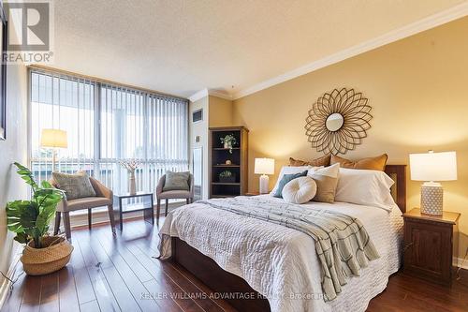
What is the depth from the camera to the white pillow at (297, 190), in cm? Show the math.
Edges: (282, 190), (316, 190)
Actual span across the view ≈ 36.7 cm
Apparent span = 316 - 282 = 34 px
Focal length ≈ 220 px
Depth = focal length · actual span / apparent span = 220 · 36.7 / 34 = 237.5 cm
